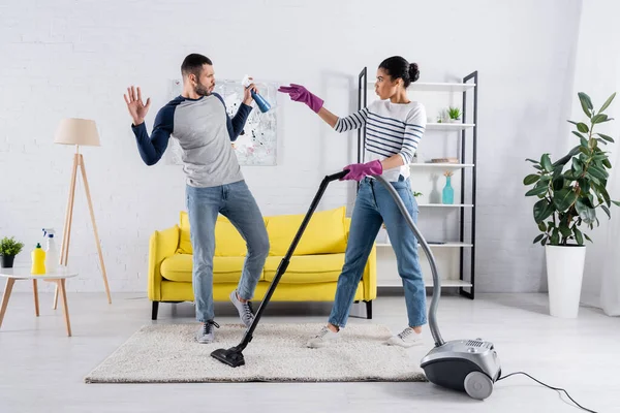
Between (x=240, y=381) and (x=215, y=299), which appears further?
(x=215, y=299)

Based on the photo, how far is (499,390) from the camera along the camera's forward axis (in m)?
2.34

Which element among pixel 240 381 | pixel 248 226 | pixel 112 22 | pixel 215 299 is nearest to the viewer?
pixel 240 381

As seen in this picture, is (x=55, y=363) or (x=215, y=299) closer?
(x=55, y=363)

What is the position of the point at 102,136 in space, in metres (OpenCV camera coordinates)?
(-1.74, -0.58, 4.82)

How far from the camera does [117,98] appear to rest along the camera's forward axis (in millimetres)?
4820

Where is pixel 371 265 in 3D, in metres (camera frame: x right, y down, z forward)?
(0.41, 0.40, 3.87)

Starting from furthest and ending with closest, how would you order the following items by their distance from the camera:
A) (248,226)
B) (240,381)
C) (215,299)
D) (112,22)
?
(112,22)
(215,299)
(248,226)
(240,381)

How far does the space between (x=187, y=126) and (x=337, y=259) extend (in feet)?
4.72

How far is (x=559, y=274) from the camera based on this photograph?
3986 mm

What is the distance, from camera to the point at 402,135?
2885 millimetres

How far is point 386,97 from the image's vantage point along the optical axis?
9.64 feet

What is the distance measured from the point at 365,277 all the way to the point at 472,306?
3.40 ft

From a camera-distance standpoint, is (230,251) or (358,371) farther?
(230,251)

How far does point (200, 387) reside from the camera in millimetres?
2354

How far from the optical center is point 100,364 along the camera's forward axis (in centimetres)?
259

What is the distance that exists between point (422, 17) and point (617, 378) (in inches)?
135

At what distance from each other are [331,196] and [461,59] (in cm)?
164

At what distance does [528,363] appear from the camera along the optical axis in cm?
275

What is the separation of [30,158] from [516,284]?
4293mm

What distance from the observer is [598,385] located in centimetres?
244

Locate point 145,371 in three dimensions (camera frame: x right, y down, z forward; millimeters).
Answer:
(-725, 725, 2527)

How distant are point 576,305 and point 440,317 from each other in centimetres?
95
